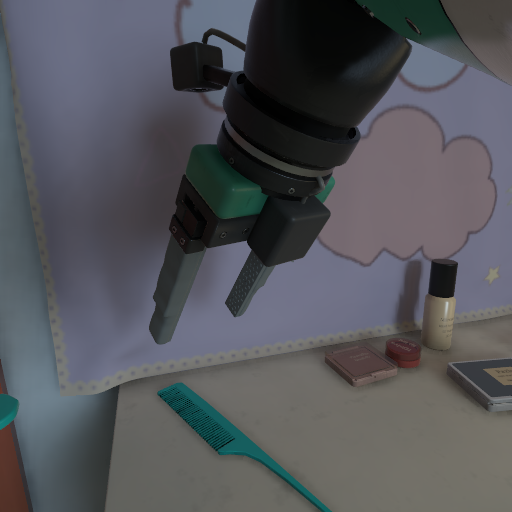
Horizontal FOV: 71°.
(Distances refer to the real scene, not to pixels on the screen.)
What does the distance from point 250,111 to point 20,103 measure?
0.852 ft

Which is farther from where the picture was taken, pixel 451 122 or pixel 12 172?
pixel 451 122

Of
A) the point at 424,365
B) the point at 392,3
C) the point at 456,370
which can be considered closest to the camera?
the point at 392,3

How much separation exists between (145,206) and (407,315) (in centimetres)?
36.2

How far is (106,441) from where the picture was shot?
0.430 meters

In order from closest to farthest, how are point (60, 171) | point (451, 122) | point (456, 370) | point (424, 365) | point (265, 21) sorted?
point (265, 21), point (60, 171), point (456, 370), point (424, 365), point (451, 122)

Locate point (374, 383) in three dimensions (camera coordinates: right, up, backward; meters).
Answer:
(0.121, -0.131, -0.369)

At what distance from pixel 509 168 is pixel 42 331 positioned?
593 millimetres

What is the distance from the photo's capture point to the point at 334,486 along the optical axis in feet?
0.830

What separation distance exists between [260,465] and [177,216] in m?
0.200

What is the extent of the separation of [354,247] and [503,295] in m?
0.273

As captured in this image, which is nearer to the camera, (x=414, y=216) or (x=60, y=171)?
(x=60, y=171)

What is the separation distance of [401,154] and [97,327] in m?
0.381

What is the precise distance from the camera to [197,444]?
293 millimetres

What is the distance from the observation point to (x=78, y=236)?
334 mm

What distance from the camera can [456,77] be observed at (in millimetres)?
413

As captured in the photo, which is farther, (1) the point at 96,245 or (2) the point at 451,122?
(2) the point at 451,122

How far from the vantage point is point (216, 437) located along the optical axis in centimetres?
29.7

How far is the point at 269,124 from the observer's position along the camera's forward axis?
0.497 feet

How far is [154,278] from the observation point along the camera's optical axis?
1.179ft

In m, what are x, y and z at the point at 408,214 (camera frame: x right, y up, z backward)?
(0.185, 0.050, -0.437)

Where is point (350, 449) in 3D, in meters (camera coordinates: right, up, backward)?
(0.075, -0.153, -0.285)

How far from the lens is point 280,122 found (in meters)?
0.150
